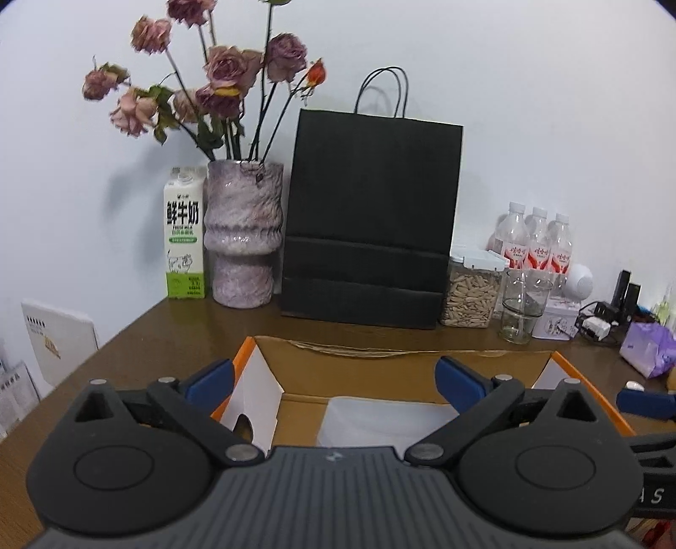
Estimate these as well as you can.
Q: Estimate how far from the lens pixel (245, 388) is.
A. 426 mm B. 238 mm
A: B.
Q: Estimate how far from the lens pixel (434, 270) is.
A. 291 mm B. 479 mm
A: B.
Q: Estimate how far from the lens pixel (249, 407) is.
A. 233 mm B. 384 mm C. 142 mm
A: A.
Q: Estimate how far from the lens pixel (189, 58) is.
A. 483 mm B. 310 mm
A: A.
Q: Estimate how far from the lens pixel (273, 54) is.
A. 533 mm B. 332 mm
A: B.
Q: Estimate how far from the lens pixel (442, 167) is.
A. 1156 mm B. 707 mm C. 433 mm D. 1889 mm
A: C.
